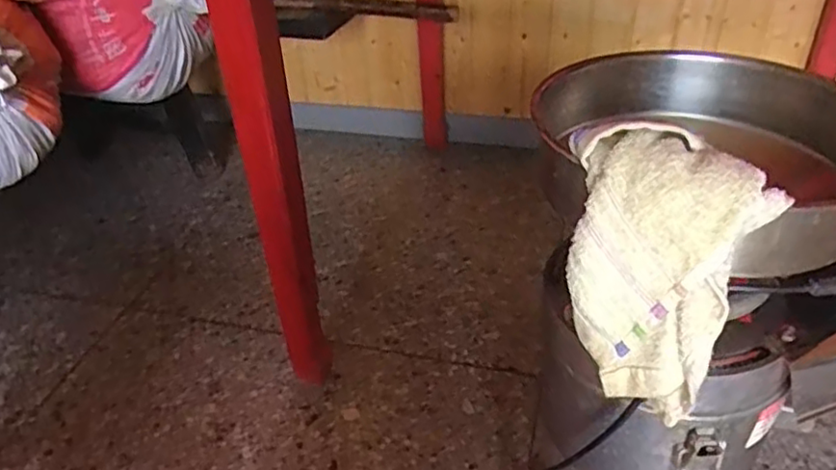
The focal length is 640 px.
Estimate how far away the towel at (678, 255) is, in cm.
41.4
